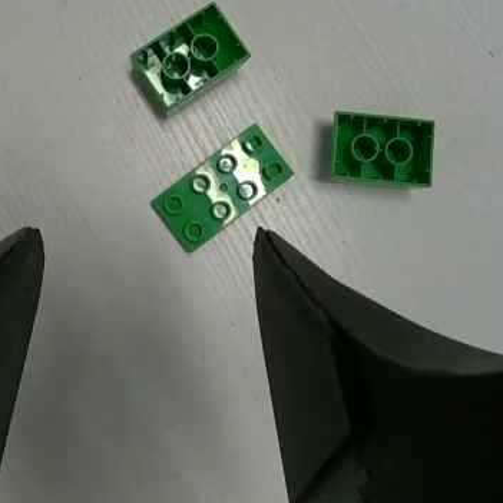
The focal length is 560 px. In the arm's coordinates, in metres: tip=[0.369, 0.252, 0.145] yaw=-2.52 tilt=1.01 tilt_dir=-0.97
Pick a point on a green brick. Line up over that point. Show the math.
Green brick: pixel (242, 172)
Going straight down, the gripper lands at: (146, 246)
Error right in the picture ≈ 0.045 m
Error up in the picture ≈ 0.035 m
Picture right, in the arm's axes = (cos(yaw), sin(yaw)) = (cos(-2.52), sin(-2.52)) = (-0.813, -0.582)
Picture up, in the arm's axes = (-sin(yaw), cos(yaw)) = (0.582, -0.813)
Move = error right × picture right + error up × picture up = 0.045 × (-0.813, -0.582) + 0.035 × (0.582, -0.813) = (-0.016, -0.055) m
New position = tip + move = (0.369, 0.252) + (-0.016, -0.055) = (0.353, 0.197) m
Length of the move = √((-0.016)² + (-0.055)²) = 0.057 m
Already lined up (within 0.02 m)? 0.057 ≥ 0.02, so no
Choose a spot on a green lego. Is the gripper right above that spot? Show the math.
Green lego: pixel (379, 149)
Going straight down, the gripper lands at: (146, 246)
Error right in the picture ≈ 0.106 m
Error up in the picture ≈ 0.046 m
Picture right, in the arm's axes = (cos(yaw), sin(yaw)) = (cos(-2.52), sin(-2.52)) = (-0.813, -0.582)
Picture up, in the arm's axes = (-sin(yaw), cos(yaw)) = (0.582, -0.813)
Move = error right × picture right + error up × picture up = 0.106 × (-0.813, -0.582) + 0.046 × (0.582, -0.813) = (-0.059, -0.099) m
New position = tip + move = (0.369, 0.252) + (-0.059, -0.099) = (0.310, 0.153) m
Length of the move = √((-0.059)² + (-0.099)²) = 0.115 m
Lined up (within 0.02 m)? 0.115 ≥ 0.02, so no
